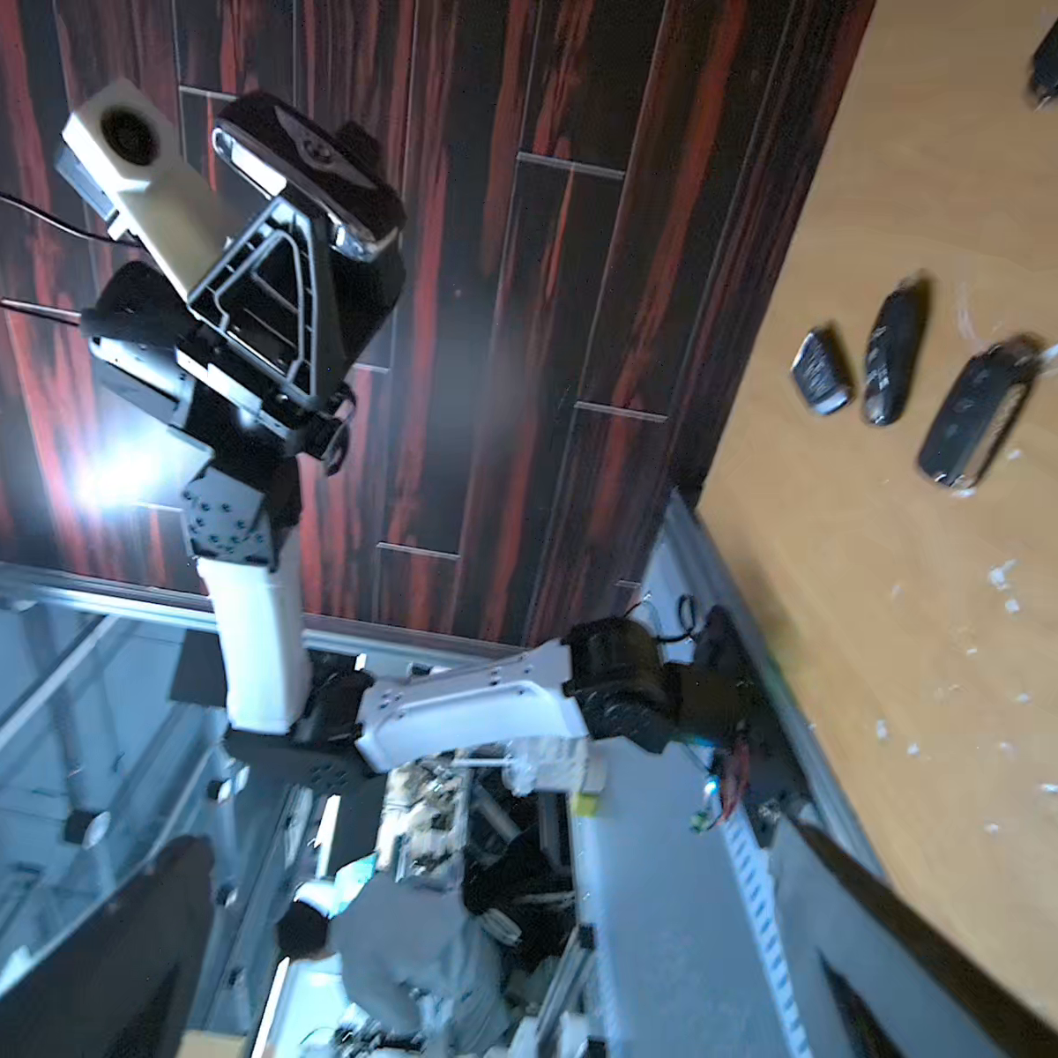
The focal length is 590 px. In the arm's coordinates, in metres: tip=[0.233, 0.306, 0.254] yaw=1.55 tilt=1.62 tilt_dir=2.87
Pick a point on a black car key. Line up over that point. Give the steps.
Black car key: at (895, 339)
Spot straight below the gripper: right of the picture
Offset right in the picture: about 0.146 m (as if seen from straight overhead; perspective puts the point's pixel left of the landing spot)
Offset up in the picture: about 0.302 m
Picture right, in the arm's axes = (cos(yaw), sin(yaw)) = (cos(1.55), sin(1.55)) = (0.021, 1.000)
Picture up, in the arm's axes = (-sin(yaw), cos(yaw)) = (-1.000, 0.021)
Move = offset right * picture right + offset up * picture up = 0.146 * (0.021, 1.000) + 0.302 * (-1.000, 0.021) = (-0.299, 0.152) m
New position = tip + move = (0.233, 0.306) + (-0.299, 0.152) = (-0.066, 0.458) m
Length of the move = sqrt((-0.299)^2 + 0.152^2) = 0.335 m
Lined up to begin with (within 0.02 m)? 0.335 >= 0.02, so no
